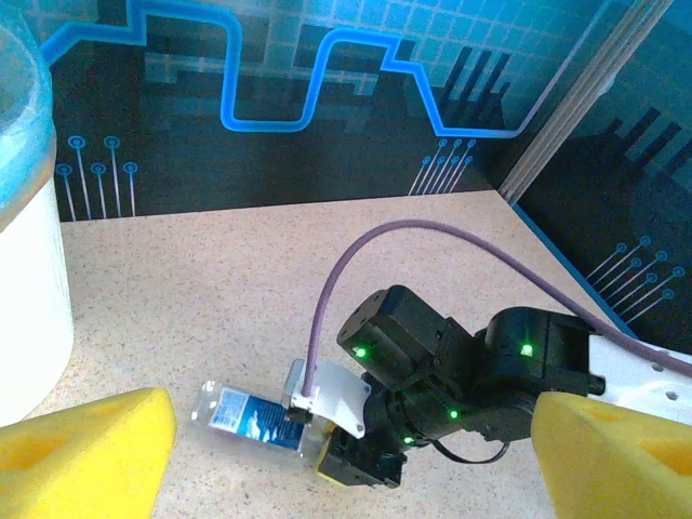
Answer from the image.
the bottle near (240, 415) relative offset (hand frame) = left 10.9 centimetres; down 25.2 centimetres; forward 22.8 centimetres
